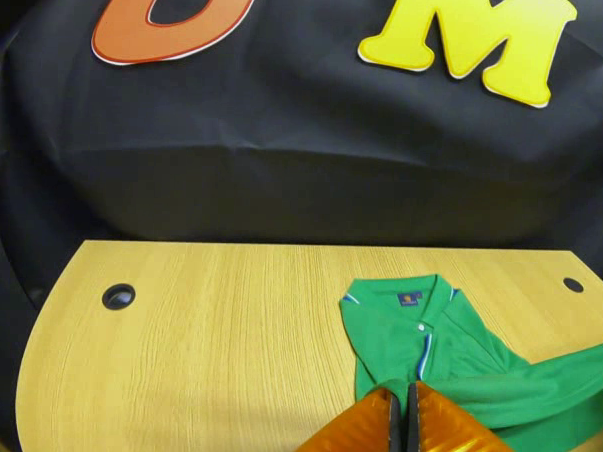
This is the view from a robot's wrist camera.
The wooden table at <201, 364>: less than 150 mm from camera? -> no
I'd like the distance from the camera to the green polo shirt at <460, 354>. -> about 325 mm
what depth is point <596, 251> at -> about 544 mm
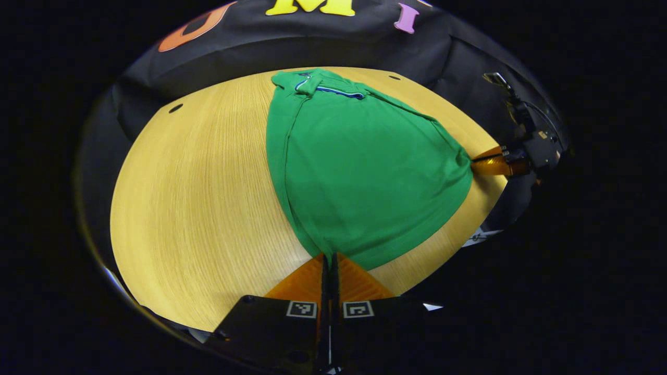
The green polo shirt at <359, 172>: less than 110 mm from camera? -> no
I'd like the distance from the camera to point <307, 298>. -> about 76 mm
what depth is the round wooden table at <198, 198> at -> about 141 mm
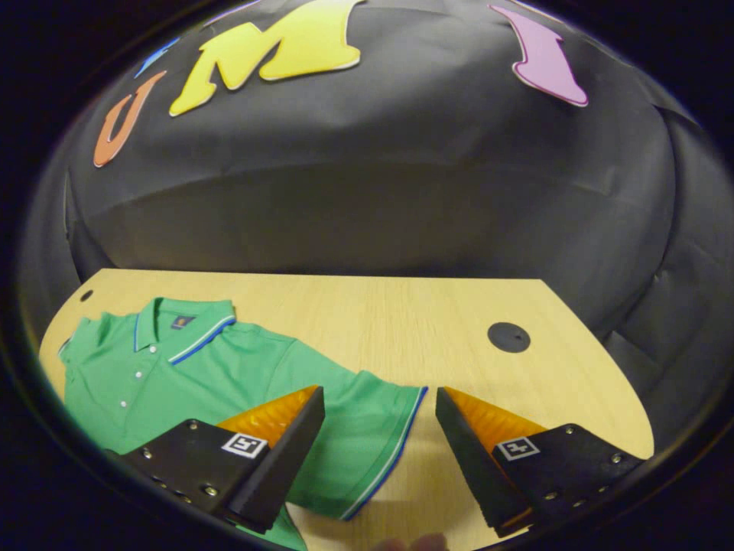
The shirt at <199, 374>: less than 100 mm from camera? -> no
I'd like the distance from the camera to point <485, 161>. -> about 268 mm
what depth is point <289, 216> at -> about 329 mm
